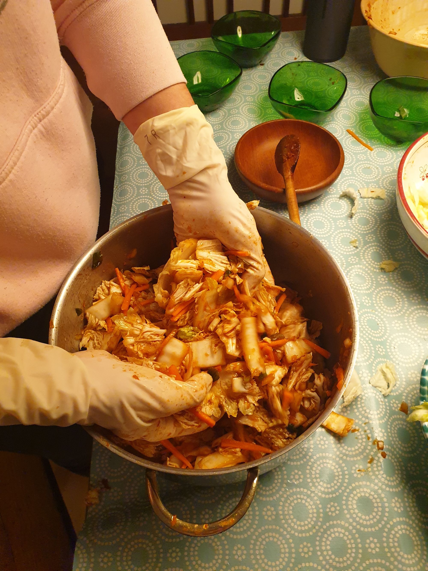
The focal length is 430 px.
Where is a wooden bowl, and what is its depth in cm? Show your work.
Location: (307, 167)
Edges: (234, 158), (344, 160)
Apparent size = sqrt((344 - 234)^2 + (160 - 158)^2) = 110 px
Physical size ≈ 15.0 cm
Depth = focal length * physical size / apparent size = 430 * 15.0 / 110 = 58.6 cm
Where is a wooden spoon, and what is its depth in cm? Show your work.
Location: (287, 171)
Edges: (286, 134), (293, 221)
Apparent size = sqrt((293 - 286)^2 + (221 - 134)^2) = 87 px
Physical size ≈ 10.5 cm
Depth = focal length * physical size / apparent size = 430 * 10.5 / 87 = 51.9 cm
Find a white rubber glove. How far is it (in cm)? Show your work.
Location: (200, 185)
Edges: (157, 117), (258, 281)
Apparent size = sqrt((258 - 157)^2 + (281 - 117)^2) = 193 px
Physical size ≈ 19.9 cm
Depth = focal length * physical size / apparent size = 430 * 19.9 / 193 = 44.3 cm
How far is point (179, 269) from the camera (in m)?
0.43
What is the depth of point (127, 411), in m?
0.35
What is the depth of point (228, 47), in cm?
72.9
